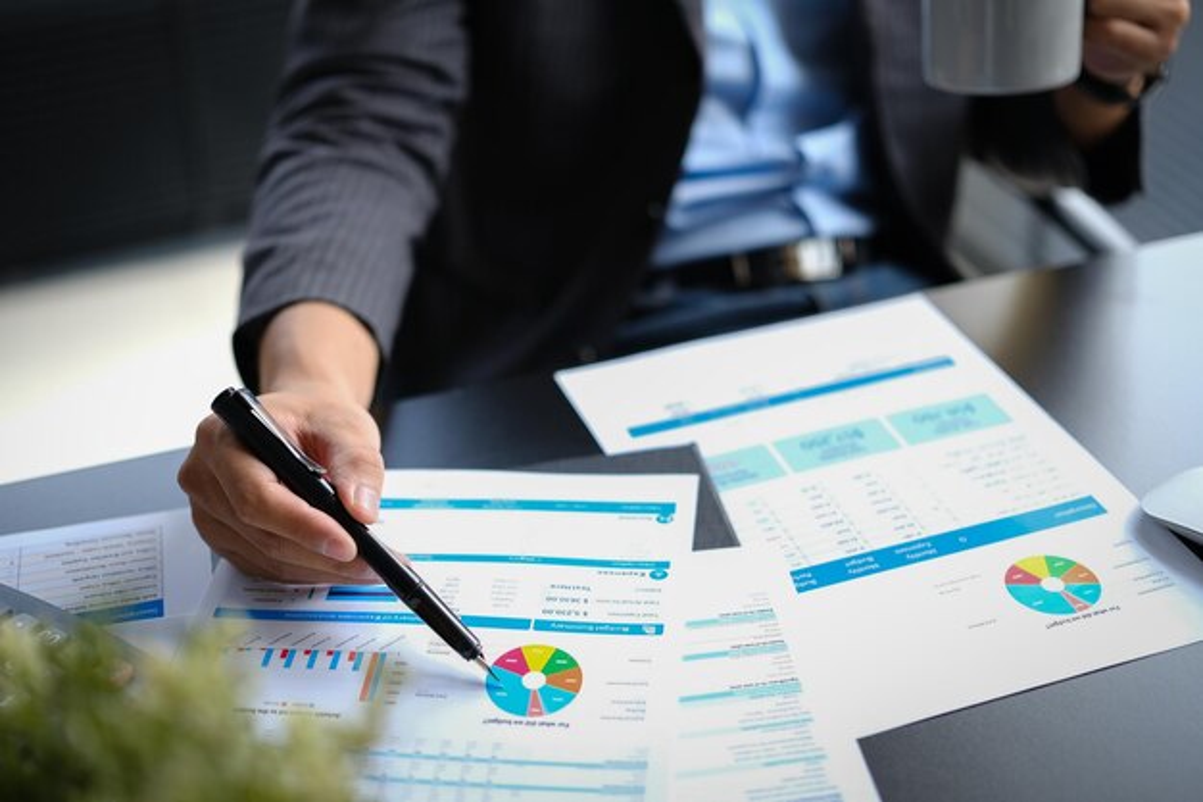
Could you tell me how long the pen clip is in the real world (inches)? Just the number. 1.6
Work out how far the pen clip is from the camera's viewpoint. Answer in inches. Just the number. 29.2
